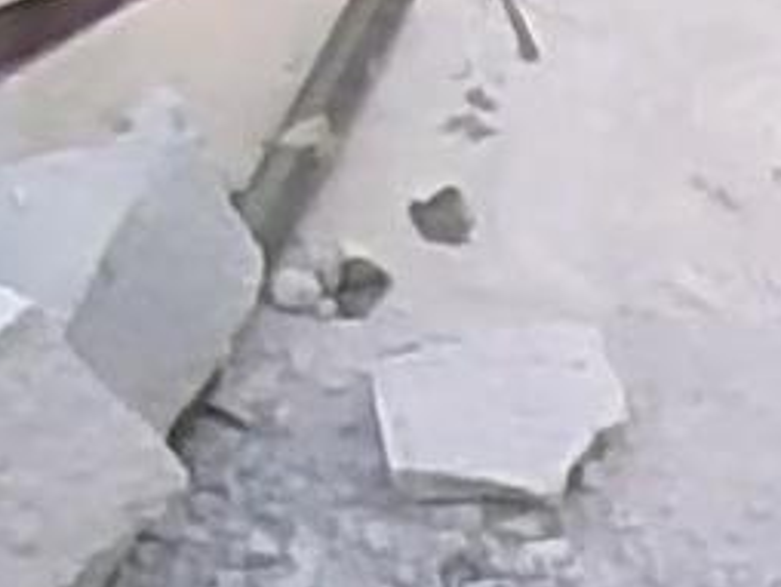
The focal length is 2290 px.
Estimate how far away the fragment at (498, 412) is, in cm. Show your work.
Endpoints: (373, 412), (627, 412)
Real size ≈ 9.6 cm
Size in pixels = 627 - 373 = 254 px
Depth = focal length × real size / size in pixels = 2290 × 9.6 / 254 = 86.6 cm
